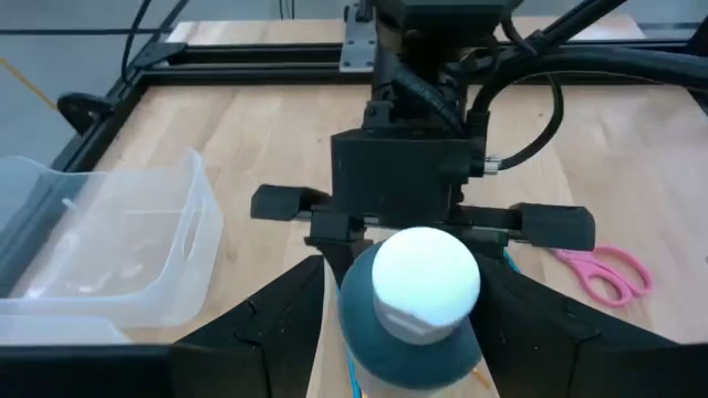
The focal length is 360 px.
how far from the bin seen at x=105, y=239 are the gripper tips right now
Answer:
14.4 inches
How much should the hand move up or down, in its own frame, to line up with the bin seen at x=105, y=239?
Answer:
down 4.0 inches
